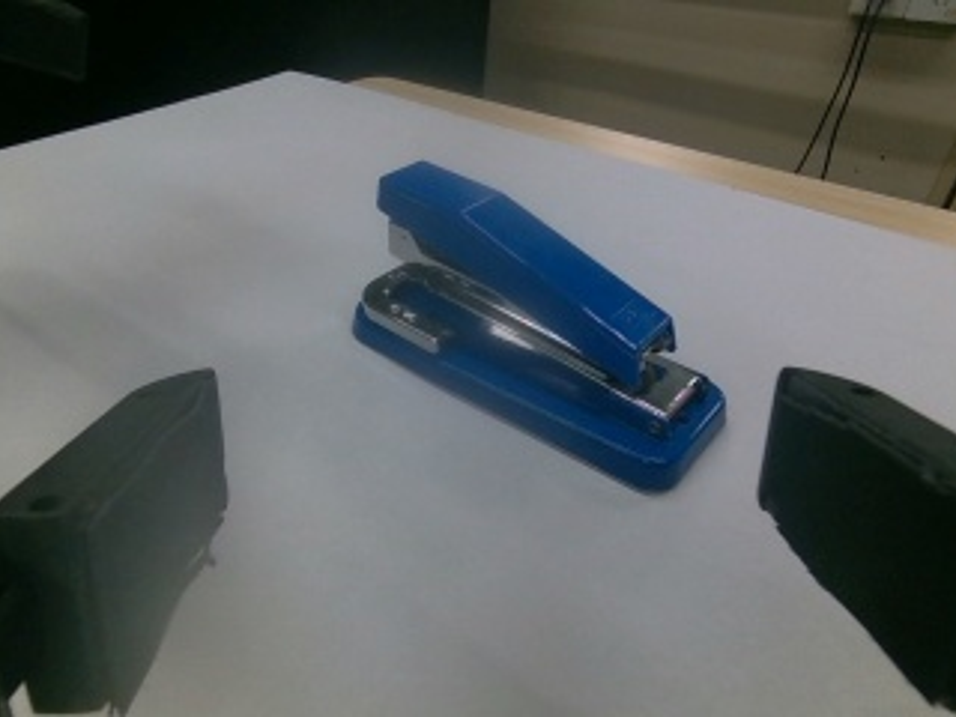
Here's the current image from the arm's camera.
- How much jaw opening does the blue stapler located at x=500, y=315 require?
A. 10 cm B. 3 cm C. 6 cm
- C.
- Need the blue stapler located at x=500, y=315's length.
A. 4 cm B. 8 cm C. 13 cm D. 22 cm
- C.
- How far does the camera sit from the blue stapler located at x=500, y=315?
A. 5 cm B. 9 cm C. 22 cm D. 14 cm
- C.
